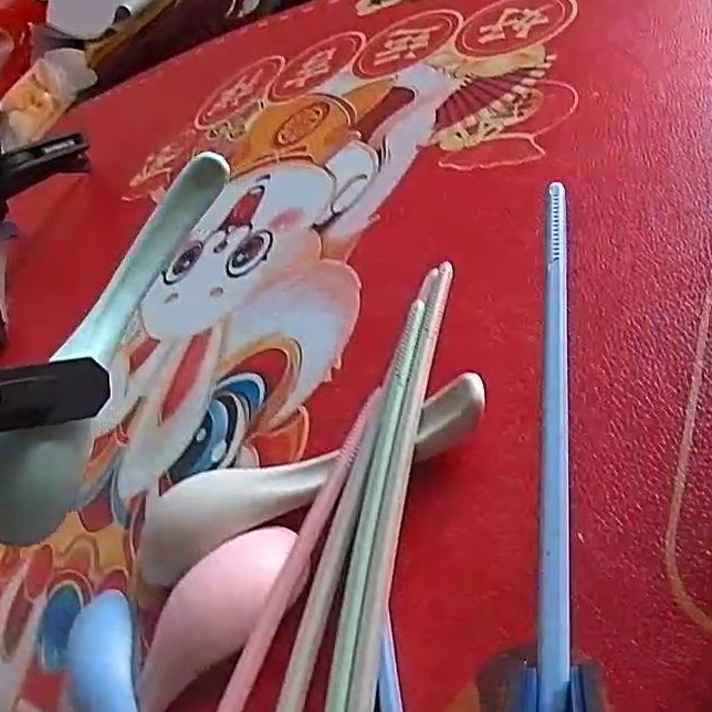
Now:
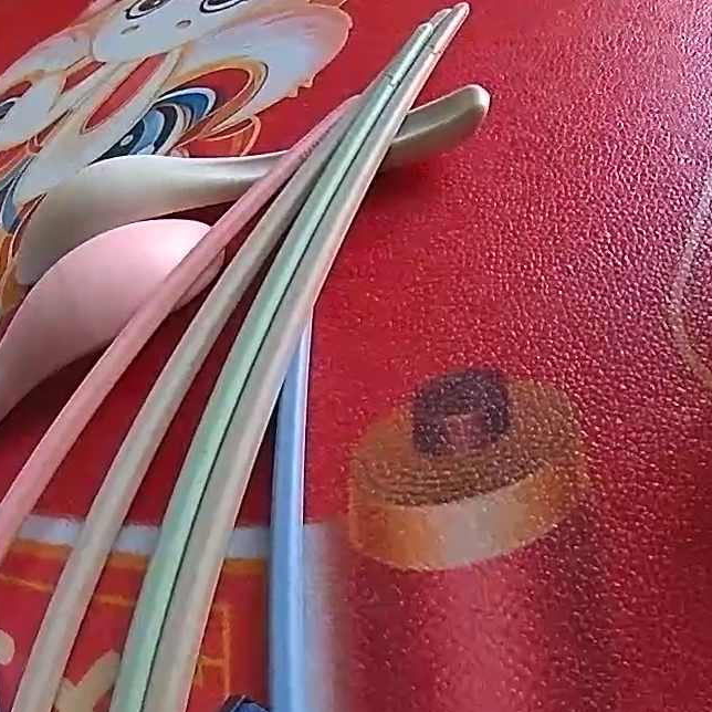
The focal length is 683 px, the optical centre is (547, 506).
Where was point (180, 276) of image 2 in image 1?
[281, 589]
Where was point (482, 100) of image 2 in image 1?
[477, 389]
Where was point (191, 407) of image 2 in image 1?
[315, 698]
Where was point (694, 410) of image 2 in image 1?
[693, 652]
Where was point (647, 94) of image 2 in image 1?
[626, 317]
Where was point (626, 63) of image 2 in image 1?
[603, 281]
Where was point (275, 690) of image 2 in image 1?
out of view
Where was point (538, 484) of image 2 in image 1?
out of view
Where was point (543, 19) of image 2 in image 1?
[524, 244]
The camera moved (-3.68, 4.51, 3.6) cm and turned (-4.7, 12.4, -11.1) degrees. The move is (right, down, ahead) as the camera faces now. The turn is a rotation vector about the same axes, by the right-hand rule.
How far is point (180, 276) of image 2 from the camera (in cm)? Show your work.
Match in image 1: (281, 589)
Lens distortion: too large to triangulate
Estimated depth ≈ 13.6 cm
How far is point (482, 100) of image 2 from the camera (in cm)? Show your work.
Match in image 1: (477, 389)
Lens distortion: too large to triangulate
Estimated depth ≈ 14.6 cm
